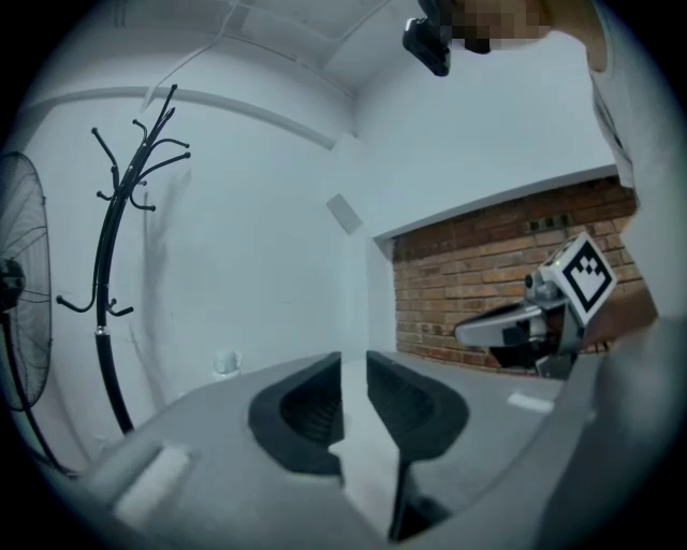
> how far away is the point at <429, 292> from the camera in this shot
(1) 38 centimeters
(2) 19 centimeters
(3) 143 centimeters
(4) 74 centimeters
4
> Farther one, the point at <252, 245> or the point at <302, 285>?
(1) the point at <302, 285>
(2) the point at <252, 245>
1
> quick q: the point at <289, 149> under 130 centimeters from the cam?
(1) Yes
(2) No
1
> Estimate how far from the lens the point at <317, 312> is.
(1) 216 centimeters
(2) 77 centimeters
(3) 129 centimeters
2
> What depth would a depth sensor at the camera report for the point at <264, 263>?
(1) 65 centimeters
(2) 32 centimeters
1
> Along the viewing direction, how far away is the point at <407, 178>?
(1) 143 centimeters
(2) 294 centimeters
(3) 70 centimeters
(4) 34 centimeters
3
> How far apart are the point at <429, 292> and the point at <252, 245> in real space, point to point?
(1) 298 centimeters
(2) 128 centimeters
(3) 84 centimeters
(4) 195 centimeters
3
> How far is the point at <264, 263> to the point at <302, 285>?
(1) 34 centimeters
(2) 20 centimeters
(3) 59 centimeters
2
